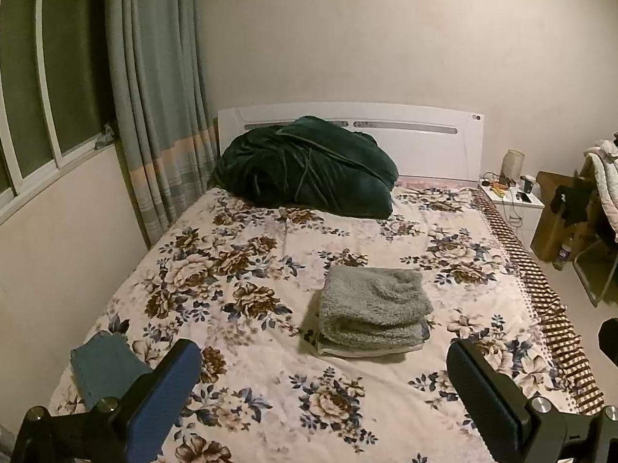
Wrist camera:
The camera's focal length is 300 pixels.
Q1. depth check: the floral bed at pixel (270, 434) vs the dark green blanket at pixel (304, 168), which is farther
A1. dark green blanket

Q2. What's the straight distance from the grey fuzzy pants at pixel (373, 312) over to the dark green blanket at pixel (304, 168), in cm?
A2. 71.5

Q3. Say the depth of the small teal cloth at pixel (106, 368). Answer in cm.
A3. 51.2

